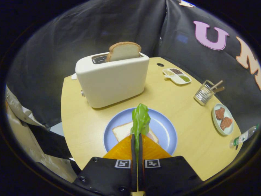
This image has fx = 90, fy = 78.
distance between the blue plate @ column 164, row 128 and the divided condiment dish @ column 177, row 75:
37.5 cm
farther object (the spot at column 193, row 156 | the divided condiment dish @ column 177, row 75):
The divided condiment dish @ column 177, row 75
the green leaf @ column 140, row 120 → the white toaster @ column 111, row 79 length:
14.1 cm
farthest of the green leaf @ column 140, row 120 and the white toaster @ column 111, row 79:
The white toaster
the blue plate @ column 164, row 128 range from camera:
24.1 cm
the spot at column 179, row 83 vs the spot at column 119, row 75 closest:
The spot at column 119, row 75
